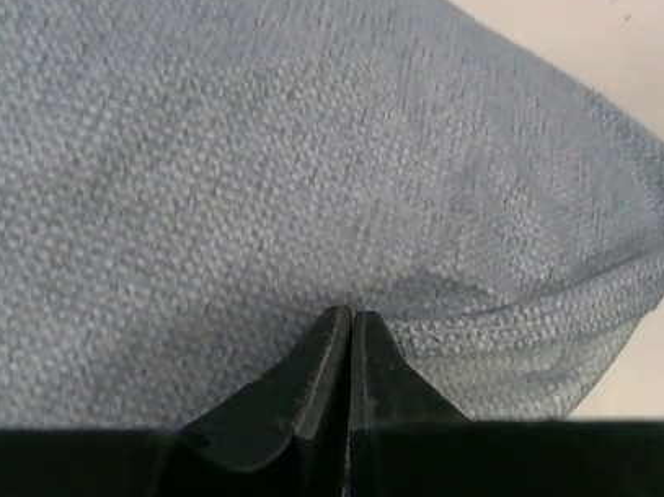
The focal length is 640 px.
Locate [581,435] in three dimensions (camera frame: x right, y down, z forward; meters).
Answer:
(0.013, 0.009, 0.031)

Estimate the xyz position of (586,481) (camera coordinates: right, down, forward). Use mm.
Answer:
(12, 11, 29)

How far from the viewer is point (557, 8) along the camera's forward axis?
1.415ft

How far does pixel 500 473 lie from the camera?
3.0 centimetres

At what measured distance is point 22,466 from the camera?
32 mm

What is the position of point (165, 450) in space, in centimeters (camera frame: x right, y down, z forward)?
(-0.8, 1.0, 3.3)

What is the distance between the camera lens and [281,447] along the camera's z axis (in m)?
0.07

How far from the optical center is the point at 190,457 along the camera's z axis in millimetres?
37

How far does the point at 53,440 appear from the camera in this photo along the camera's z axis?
0.03m

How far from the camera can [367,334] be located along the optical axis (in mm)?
123

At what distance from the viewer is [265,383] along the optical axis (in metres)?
0.10

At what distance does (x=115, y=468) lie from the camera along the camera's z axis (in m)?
0.03
